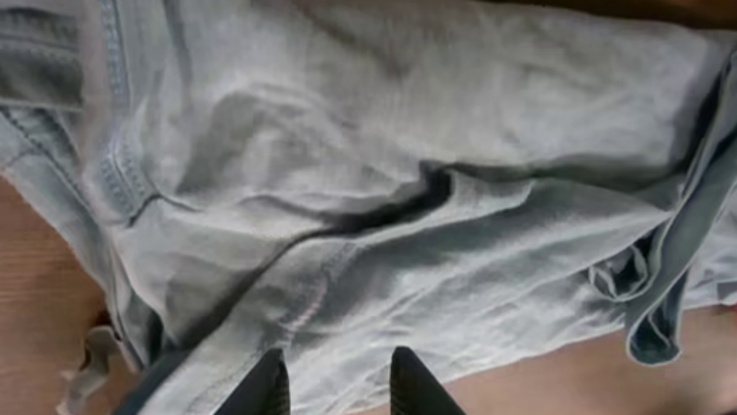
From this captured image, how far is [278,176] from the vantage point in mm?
123

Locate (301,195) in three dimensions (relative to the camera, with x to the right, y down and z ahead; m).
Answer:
(-0.020, -0.003, 0.132)

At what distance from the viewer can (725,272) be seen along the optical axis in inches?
11.10

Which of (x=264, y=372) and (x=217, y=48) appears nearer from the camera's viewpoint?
(x=264, y=372)

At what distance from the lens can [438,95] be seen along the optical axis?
13.2cm

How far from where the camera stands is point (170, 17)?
3.83 inches

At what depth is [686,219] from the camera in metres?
0.227

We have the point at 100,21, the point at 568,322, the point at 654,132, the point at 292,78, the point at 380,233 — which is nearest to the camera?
the point at 100,21

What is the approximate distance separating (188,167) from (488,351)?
0.599 feet

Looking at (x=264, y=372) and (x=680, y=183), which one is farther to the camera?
(x=680, y=183)

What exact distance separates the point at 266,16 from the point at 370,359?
14.0 centimetres

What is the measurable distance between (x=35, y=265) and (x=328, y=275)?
0.089 meters

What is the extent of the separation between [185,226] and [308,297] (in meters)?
0.045

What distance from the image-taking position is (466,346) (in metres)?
0.223

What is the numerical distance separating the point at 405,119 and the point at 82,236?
3.94 inches

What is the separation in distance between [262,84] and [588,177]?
0.145 meters

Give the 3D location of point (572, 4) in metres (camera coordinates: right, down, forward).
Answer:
(0.074, -0.074, 0.169)

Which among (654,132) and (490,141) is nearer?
(490,141)

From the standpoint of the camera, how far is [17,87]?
9.7cm

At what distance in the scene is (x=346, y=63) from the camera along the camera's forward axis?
0.117 m

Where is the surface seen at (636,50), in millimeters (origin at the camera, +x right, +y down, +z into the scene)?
(97, -57, 169)

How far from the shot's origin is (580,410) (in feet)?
1.142

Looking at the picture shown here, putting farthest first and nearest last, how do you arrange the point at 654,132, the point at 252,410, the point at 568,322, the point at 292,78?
the point at 568,322, the point at 654,132, the point at 292,78, the point at 252,410
